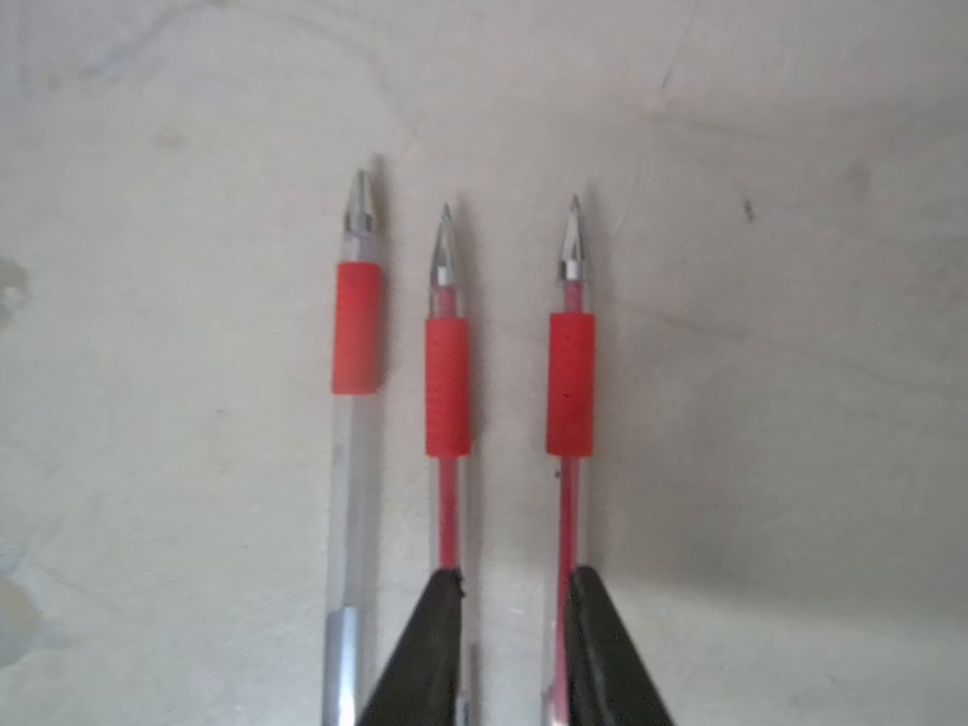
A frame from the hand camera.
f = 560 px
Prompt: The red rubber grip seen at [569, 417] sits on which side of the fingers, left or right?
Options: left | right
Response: right

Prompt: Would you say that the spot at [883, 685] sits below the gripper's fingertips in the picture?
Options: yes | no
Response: yes

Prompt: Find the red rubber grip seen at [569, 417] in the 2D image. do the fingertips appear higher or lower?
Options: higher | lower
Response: lower

